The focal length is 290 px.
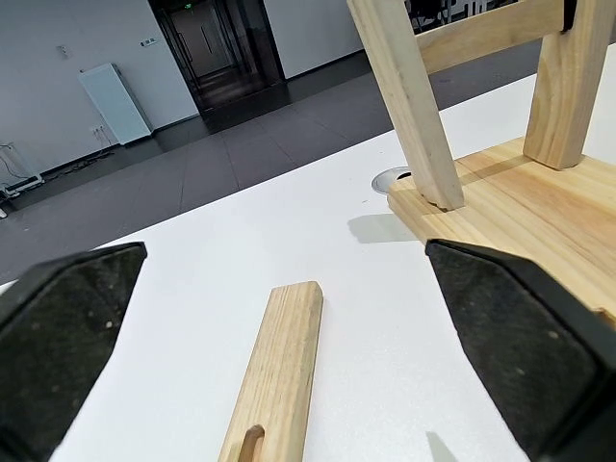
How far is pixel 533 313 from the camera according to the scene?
0.185 feet

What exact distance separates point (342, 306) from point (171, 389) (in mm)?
137

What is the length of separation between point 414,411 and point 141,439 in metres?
0.169

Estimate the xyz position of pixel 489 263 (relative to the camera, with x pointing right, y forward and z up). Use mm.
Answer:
(43, 67, -5)

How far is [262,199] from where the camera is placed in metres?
0.429

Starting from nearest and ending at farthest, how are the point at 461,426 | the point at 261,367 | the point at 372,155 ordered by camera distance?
the point at 461,426 < the point at 261,367 < the point at 372,155

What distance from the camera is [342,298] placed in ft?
0.761

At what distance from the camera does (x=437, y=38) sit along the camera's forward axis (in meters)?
0.192

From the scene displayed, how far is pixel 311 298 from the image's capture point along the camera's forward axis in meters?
0.221

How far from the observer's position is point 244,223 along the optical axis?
0.385m

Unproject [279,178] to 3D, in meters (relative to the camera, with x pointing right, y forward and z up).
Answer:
(-0.039, 0.470, 0.102)

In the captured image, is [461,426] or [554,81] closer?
[461,426]

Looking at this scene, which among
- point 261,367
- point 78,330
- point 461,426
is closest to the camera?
point 78,330

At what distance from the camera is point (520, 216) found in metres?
0.219

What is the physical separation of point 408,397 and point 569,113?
23.6 centimetres

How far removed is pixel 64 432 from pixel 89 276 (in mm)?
34

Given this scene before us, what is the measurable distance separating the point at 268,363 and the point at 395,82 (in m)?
0.202

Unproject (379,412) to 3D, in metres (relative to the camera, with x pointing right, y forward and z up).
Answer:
(0.041, 0.157, -0.092)

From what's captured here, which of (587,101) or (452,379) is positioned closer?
(452,379)

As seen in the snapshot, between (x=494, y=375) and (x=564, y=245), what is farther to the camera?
(x=564, y=245)

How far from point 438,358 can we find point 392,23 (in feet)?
0.654

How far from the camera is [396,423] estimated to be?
0.494 ft

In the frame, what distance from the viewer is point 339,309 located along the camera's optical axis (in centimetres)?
22.3
